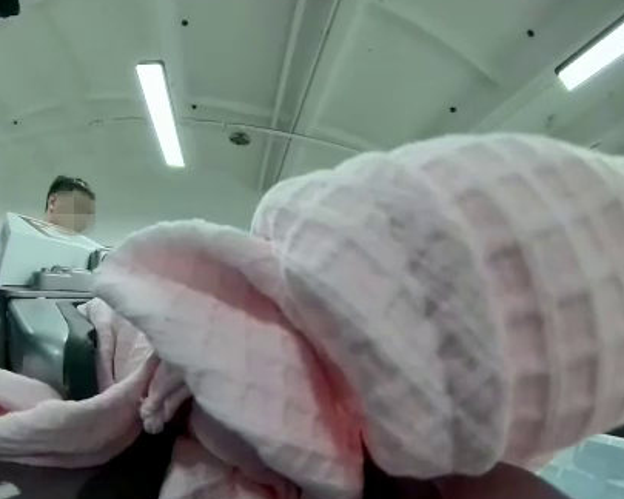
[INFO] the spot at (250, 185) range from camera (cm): 370
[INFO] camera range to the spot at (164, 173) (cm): 325
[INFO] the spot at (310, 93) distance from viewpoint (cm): 215
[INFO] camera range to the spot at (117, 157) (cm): 284
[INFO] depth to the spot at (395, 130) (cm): 262
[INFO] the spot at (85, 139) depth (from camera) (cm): 238
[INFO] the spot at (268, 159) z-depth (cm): 311
